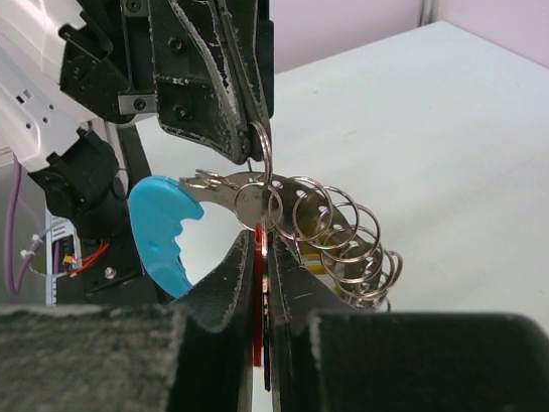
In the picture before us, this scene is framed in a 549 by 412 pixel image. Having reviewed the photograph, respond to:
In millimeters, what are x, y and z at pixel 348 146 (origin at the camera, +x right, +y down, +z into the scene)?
(112, -91, 601)

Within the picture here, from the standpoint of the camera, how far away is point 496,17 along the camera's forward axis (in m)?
0.750

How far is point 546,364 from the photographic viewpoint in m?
0.034

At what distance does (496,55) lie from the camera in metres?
0.739

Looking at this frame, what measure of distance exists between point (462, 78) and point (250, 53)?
2.220ft

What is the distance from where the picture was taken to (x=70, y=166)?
1.388 ft

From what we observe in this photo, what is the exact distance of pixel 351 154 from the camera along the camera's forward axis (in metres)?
0.589

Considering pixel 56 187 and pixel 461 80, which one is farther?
pixel 461 80

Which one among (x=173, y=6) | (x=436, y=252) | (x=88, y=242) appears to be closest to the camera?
(x=173, y=6)

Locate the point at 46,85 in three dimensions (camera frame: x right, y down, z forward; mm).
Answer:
(-388, -206, 650)

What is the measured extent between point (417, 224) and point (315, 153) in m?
0.188

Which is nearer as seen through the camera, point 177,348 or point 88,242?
point 177,348

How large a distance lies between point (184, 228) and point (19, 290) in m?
0.214

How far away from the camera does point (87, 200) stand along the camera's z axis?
1.449 ft

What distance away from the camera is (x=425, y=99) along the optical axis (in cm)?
66.6

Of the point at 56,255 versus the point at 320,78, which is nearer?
the point at 56,255

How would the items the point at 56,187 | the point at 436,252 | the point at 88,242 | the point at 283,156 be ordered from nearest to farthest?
the point at 56,187
the point at 436,252
the point at 88,242
the point at 283,156

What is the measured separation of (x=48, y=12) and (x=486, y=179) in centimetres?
51.9

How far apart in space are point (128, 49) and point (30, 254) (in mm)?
431

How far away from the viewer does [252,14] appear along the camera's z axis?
0.151 m

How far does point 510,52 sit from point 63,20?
2.539 feet

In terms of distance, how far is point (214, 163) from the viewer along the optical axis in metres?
0.609

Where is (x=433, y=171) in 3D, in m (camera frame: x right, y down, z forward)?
(0.219, -0.047, 0.545)
